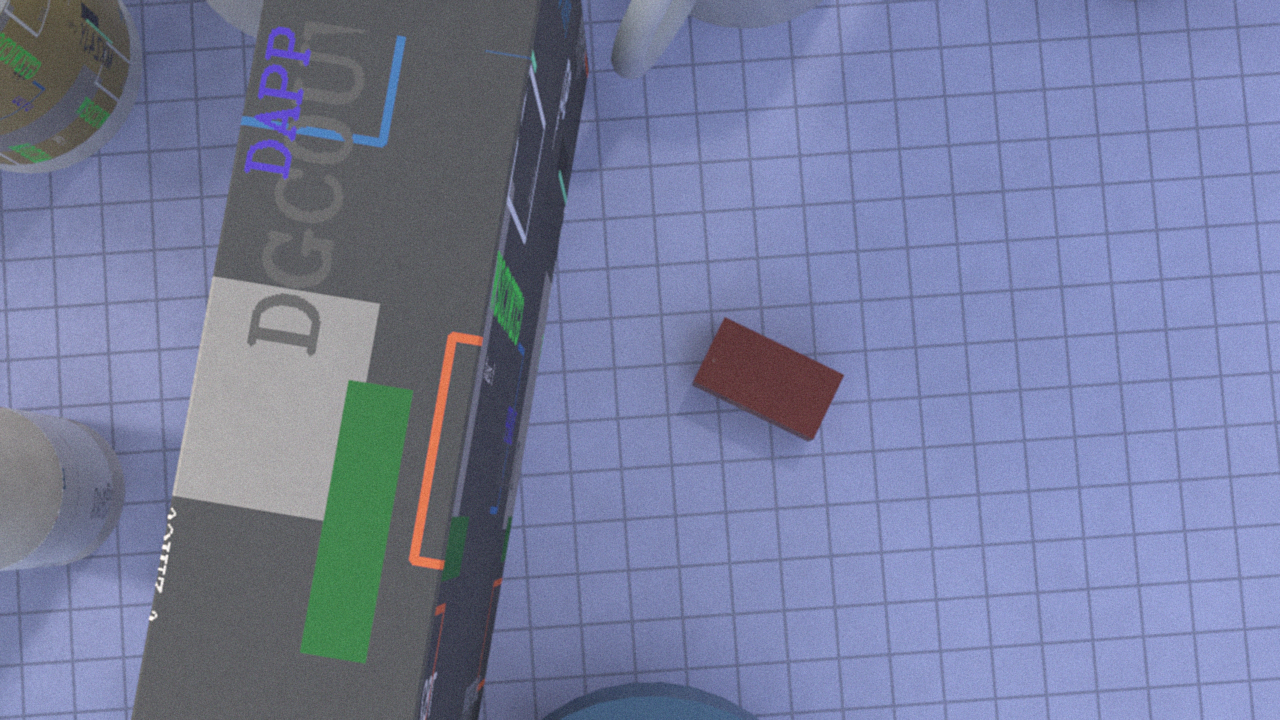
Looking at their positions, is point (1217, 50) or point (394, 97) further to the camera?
point (1217, 50)

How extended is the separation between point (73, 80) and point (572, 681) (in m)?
0.232

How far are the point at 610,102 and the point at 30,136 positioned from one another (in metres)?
0.175

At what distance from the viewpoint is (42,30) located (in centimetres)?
51.8

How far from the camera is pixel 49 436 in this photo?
541mm

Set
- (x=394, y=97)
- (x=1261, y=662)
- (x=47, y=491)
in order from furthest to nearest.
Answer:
(x=1261, y=662), (x=47, y=491), (x=394, y=97)

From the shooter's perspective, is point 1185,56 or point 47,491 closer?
point 47,491

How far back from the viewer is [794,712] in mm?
597

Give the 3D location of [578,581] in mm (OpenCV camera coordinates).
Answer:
(-19, 69, 600)

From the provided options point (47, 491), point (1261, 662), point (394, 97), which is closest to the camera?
point (394, 97)

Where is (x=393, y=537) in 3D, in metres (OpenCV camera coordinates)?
(-0.051, 0.037, 0.404)

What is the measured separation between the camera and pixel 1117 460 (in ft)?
1.978

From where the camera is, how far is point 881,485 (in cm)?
60.2

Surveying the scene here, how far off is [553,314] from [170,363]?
120mm

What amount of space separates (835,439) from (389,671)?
0.769ft

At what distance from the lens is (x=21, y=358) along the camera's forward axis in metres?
0.605

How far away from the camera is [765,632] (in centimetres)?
59.9

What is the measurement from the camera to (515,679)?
597 mm

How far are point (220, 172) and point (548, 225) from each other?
0.126 meters

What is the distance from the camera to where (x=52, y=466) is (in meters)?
0.530

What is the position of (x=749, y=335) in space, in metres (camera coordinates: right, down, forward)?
(0.033, -0.007, 0.586)

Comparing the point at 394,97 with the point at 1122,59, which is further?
the point at 1122,59

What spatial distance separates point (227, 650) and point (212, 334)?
0.216 ft
